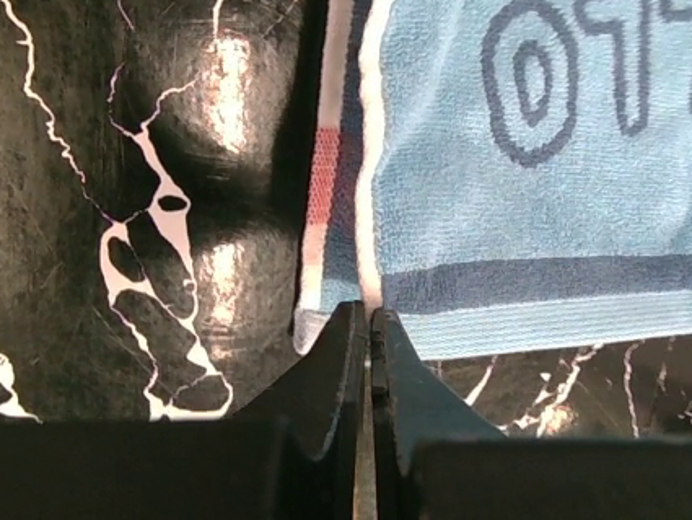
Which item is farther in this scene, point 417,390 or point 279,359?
point 279,359

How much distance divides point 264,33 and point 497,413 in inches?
6.52

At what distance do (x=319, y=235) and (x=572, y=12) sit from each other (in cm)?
10.1

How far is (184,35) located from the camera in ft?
0.517

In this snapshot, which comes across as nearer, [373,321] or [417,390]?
[417,390]

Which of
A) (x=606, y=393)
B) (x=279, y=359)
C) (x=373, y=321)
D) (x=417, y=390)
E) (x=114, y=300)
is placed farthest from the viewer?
(x=606, y=393)

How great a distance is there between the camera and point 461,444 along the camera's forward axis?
0.034 m

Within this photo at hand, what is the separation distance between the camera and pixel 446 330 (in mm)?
182

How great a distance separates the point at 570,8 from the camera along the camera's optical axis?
0.602 feet

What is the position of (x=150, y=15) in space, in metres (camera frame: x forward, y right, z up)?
(0.153, -0.047, 0.059)

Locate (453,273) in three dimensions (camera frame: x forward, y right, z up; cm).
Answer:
(18.3, 3.1, -0.4)

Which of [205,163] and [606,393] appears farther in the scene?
[606,393]

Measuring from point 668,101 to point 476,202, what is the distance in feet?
0.262

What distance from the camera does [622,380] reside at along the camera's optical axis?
26.8 centimetres

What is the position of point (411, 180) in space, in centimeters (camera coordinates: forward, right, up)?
(17.5, 1.8, 2.2)

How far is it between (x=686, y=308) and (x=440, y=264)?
0.106 metres

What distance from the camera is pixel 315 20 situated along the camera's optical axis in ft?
0.550

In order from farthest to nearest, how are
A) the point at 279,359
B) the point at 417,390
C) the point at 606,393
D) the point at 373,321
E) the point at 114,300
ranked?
the point at 606,393, the point at 279,359, the point at 114,300, the point at 373,321, the point at 417,390

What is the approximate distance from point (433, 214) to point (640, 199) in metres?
0.080

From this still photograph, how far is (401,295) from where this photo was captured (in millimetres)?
173

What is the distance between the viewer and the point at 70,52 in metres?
0.150

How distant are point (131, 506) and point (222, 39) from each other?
0.147 meters

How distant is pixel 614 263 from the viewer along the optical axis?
20.9 centimetres
